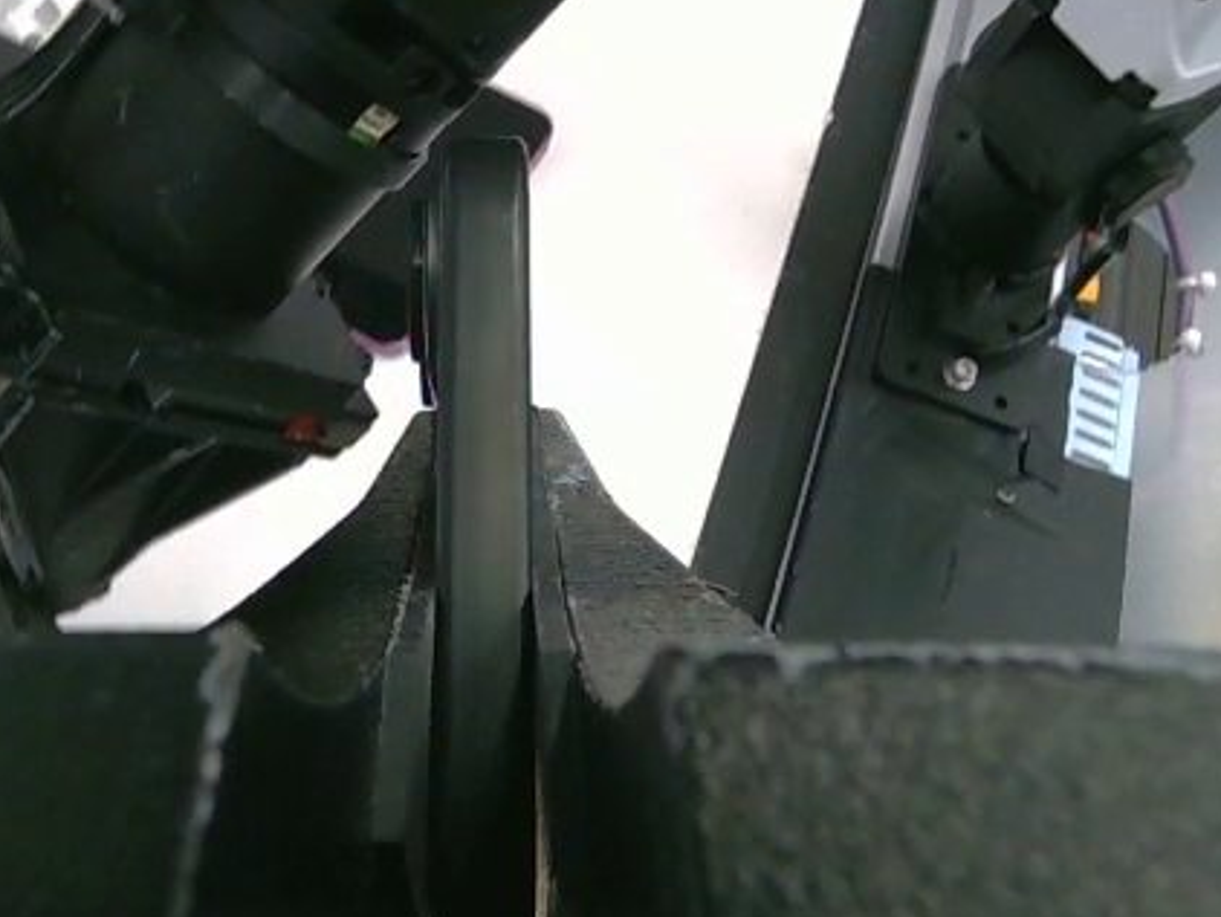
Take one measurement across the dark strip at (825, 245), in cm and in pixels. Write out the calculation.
True span ≈ 3.5 cm
Edge pixels: (793, 236), (865, 257)
Apparent span = √((865 − 793)² + (257 − 236)²) = 75 px
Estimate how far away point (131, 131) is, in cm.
16.7
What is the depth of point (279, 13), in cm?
16.1
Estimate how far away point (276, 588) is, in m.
0.088
